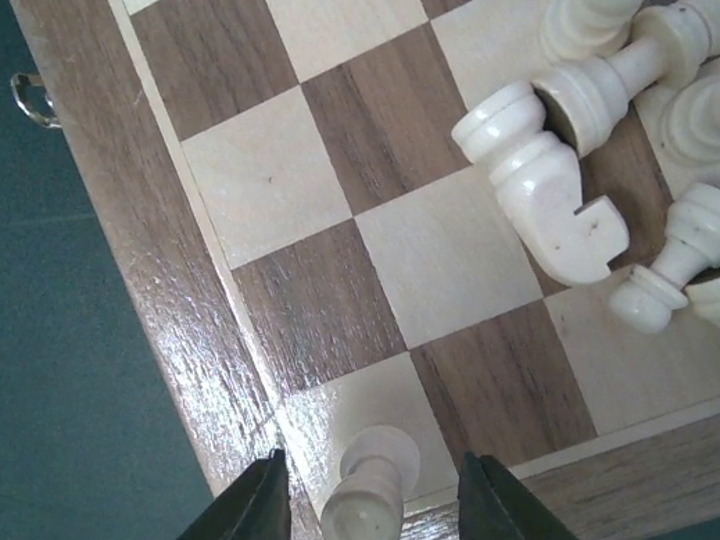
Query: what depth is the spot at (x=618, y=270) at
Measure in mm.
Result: about 109 millimetres
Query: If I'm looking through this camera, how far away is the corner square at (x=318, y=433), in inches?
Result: about 4.7 inches
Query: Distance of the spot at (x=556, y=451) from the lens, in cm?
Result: about 11.1 centimetres
